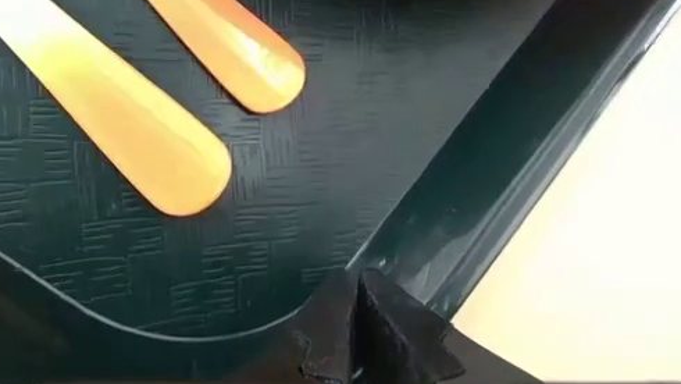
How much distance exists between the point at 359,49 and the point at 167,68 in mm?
55

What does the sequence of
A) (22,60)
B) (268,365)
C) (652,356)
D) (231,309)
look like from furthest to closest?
(652,356), (231,309), (22,60), (268,365)

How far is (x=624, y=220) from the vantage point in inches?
7.10

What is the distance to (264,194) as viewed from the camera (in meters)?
0.13

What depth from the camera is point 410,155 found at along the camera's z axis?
0.477ft

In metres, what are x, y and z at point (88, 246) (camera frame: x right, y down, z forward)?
(-0.067, 0.014, 0.114)

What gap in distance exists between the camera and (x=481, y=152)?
144 millimetres

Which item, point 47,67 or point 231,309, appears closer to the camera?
point 47,67

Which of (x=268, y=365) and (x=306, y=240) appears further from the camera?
(x=306, y=240)

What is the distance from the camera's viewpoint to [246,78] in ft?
0.41

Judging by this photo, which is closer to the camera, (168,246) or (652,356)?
(168,246)

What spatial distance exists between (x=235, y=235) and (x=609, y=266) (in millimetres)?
147

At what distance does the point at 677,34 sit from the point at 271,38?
15.6cm

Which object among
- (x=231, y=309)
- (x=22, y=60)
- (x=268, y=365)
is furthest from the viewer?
(x=231, y=309)

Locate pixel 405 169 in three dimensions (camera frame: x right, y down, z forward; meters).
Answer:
(0.020, -0.007, 0.145)

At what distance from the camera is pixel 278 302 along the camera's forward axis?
134 mm

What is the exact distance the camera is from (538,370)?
0.570 ft

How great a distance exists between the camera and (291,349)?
0.212ft

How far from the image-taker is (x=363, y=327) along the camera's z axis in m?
0.09

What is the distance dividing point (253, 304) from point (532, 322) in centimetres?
10.5

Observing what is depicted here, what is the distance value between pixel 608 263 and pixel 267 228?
0.447 ft

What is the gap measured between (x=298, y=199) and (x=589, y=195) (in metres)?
0.11

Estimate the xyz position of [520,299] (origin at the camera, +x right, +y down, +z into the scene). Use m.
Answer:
(0.065, 0.039, 0.165)
